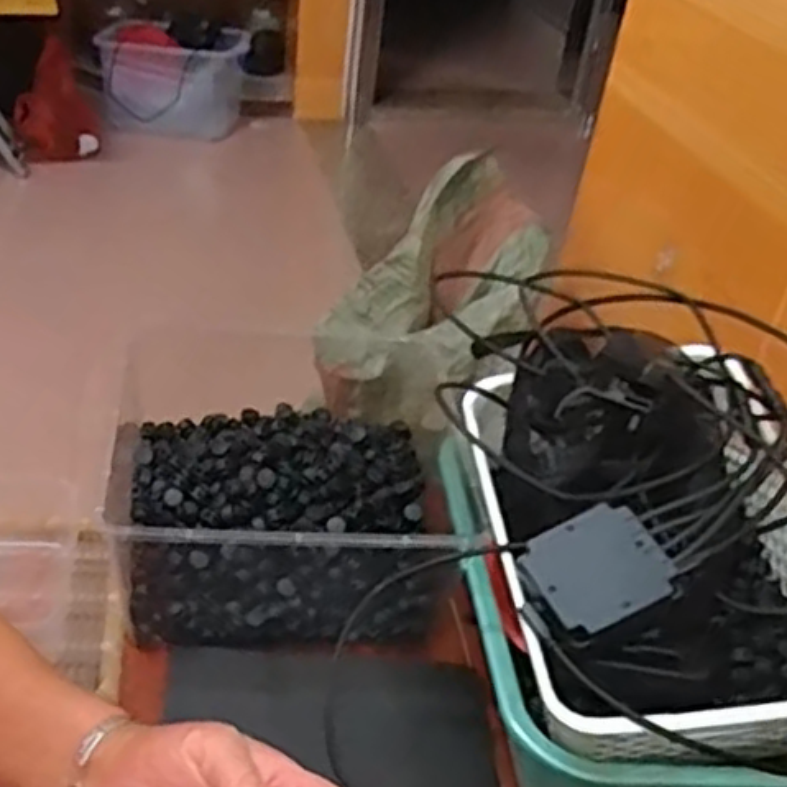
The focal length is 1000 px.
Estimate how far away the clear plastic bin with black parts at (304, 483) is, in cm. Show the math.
Opposite edges: (115, 542), (468, 544)
Real size ≈ 30.5 cm
Apparent size = √((468 − 115)² + (544 − 542)²) = 353 px
Distance = focal length × real size ÷ apparent size = 1000 × 30.5 ÷ 353 = 86.4 cm
